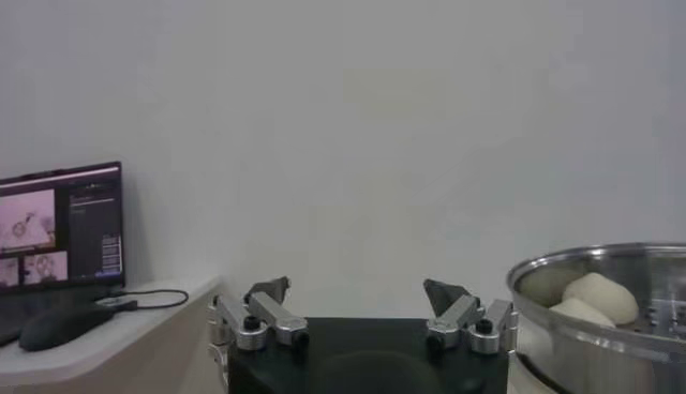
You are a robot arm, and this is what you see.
**Say the depth of the mouse at (63, 320).**
approximately 17.5 inches

**How far does the camera sit from the laptop at (58, 221)?**
approximately 27.1 inches

**Please determine how far apart the mouse at (63, 320) and the laptop at (58, 221) are.**
approximately 13.3 inches

**What's the depth of the spot at pixel (535, 162) in this frame?**
approximately 25.0 inches

**please estimate depth for the spot at pixel (368, 245)**
approximately 26.6 inches

**Could you estimate how far the spot at pixel (152, 50) is from the camera?**
approximately 27.7 inches

**Looking from the camera, how much further away is the spot at pixel (368, 263) than the spot at pixel (609, 270)?**
approximately 8.4 inches

**How far away from the viewer does the spot at pixel (498, 240) sit?**
approximately 25.6 inches

